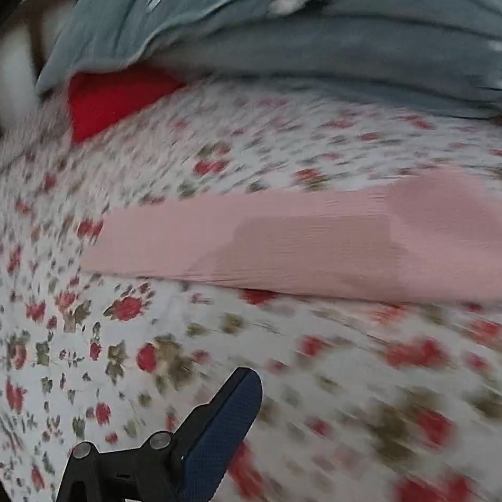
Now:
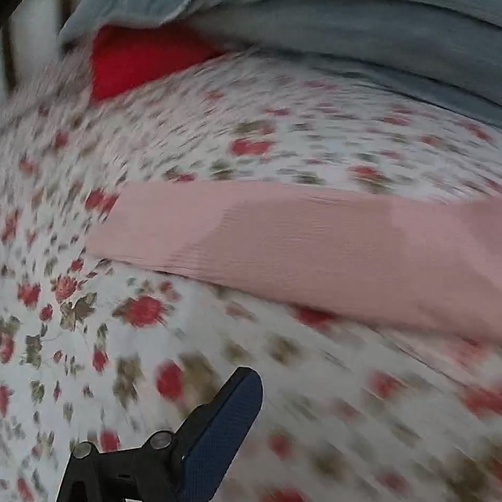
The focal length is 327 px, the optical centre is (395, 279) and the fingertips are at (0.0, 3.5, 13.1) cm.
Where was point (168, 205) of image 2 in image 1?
[144, 224]
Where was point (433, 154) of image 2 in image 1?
[371, 149]
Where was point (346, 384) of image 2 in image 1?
[282, 348]
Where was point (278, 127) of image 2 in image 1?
[234, 146]
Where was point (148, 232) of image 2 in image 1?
[129, 248]
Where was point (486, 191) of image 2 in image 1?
[417, 173]
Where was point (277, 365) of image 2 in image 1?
[228, 338]
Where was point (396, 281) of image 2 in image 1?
[326, 260]
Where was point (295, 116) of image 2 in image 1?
[250, 133]
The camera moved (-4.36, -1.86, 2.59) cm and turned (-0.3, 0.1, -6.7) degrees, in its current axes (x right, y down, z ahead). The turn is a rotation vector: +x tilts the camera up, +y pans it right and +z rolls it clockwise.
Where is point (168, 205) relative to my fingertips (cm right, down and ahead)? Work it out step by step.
In image 1: (144, 224)
Lens distortion: too large to triangulate
Depth ~ 18.1 cm
Right of the camera ~ -15.7 cm
Down from the camera ~ -5.1 cm
Offset = (right, down, depth) - fingertips = (-15.7, -5.1, 18.1) - (0.0, 3.5, 13.1) = (-15.7, -8.6, 5.0) cm
Between the fingers? no
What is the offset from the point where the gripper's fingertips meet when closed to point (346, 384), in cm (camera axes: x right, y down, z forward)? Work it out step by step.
In image 1: (282, 348)
Lens distortion: too large to triangulate
Depth ~ 14.0 cm
Right of the camera ~ -2.2 cm
Down from the camera ~ 4.7 cm
Offset = (right, down, depth) - fingertips = (-2.2, 4.7, 14.0) - (0.0, 3.5, 13.1) = (-2.2, 1.2, 0.9) cm
Between the fingers? maybe
